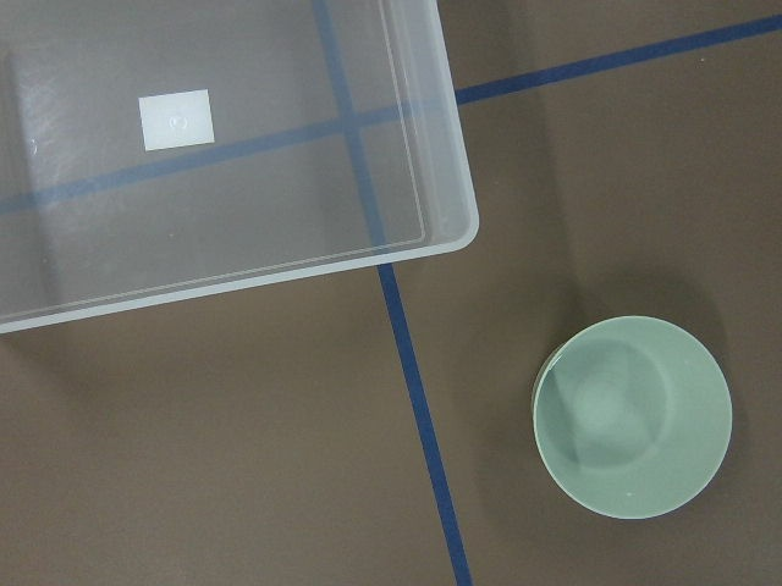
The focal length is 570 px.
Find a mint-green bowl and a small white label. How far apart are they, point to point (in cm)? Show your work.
Mint-green bowl: pixel (633, 416), depth ≈ 38.0 cm
Small white label: pixel (179, 120), depth ≈ 36.9 cm
Difference across the image ≈ 35.8 cm
Depth difference = 38.0 - 36.9 = 1.1 cm
Total distance = sqrt(difference across the image^2 + depth difference^2) = sqrt(35.8^2 + 1.1^2) = 35.8 cm
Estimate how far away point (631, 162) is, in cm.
38.1
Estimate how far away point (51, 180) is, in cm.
36.7
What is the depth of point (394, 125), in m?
0.374
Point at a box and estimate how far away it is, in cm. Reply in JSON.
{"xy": [455, 209], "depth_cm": 30.1}
